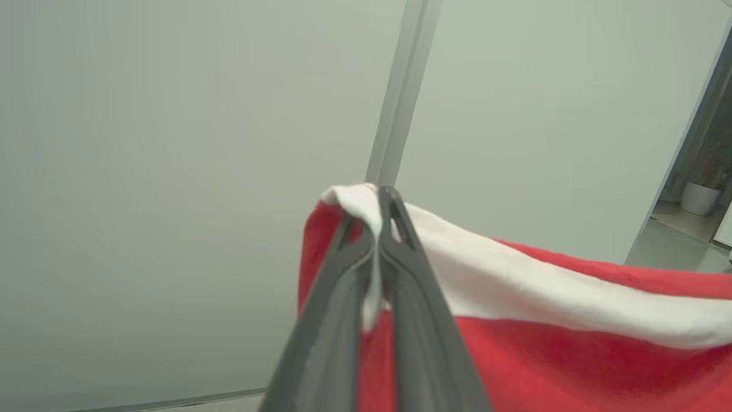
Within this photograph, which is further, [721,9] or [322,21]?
[721,9]

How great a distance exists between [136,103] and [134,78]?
29 mm

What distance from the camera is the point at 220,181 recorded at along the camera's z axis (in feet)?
1.611

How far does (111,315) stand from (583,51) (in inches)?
35.92

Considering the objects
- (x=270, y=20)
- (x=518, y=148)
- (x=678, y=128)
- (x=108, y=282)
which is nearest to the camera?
(x=270, y=20)

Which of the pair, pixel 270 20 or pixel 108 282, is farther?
pixel 108 282

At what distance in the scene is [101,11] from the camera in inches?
14.33

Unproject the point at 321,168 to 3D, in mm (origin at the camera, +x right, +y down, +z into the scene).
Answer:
(-69, -59, 539)

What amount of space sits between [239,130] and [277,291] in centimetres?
27.7

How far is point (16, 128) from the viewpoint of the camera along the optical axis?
37.4 cm

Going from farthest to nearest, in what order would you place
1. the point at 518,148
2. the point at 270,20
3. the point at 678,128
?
the point at 678,128
the point at 518,148
the point at 270,20

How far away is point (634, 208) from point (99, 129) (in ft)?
3.535

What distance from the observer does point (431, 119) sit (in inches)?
22.71

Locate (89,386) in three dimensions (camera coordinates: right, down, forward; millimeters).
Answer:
(-423, 277, 529)

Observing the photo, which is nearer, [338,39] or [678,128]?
[338,39]

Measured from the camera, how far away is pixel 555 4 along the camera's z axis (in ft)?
1.885

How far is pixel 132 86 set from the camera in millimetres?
405

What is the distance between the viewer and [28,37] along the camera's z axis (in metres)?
0.347

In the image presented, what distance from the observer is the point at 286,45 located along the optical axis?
0.453m

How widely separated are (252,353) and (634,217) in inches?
36.10

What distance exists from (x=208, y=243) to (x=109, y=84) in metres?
0.246

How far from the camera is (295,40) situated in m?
0.454

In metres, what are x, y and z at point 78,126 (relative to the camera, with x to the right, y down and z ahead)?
(-0.346, -0.095, 0.399)
